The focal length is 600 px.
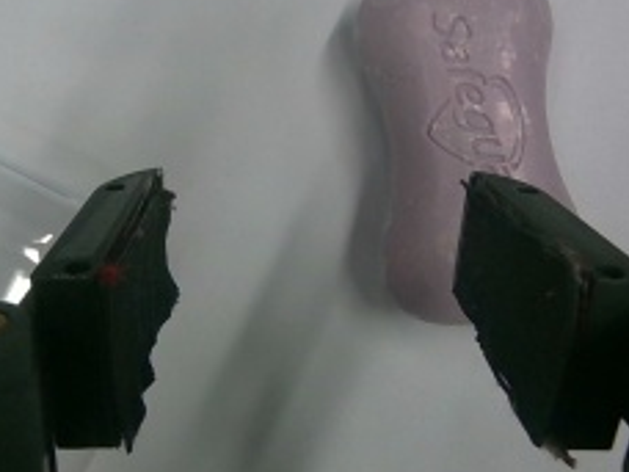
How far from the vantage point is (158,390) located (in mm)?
169

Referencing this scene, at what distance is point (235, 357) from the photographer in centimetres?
17.0

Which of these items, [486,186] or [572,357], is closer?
[572,357]

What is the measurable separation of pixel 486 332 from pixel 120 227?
5.6cm

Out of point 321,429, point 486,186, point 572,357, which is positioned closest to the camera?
point 572,357

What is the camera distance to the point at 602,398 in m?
0.078

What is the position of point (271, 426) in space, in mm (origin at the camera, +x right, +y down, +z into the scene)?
(-12, 52, 169)

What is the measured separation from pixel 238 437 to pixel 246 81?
0.336ft

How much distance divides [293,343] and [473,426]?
0.053m

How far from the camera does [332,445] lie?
16.9 cm

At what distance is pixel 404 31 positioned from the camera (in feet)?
0.486

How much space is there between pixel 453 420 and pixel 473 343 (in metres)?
0.022

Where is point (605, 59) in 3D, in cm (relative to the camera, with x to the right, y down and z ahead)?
(8.4, -5.2, 17.9)

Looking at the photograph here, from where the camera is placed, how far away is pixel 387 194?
174mm

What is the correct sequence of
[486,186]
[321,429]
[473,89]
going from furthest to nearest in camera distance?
[321,429] → [473,89] → [486,186]

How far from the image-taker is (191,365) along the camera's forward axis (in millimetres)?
169

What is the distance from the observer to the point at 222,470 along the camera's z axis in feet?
0.550

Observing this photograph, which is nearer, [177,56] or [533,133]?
[533,133]

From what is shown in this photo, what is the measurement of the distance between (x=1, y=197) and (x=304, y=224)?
0.091 metres

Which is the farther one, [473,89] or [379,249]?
[379,249]

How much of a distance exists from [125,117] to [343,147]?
6.6 centimetres

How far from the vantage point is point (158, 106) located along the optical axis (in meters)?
0.175

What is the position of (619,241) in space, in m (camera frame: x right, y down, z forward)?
(0.084, 0.001, 0.175)
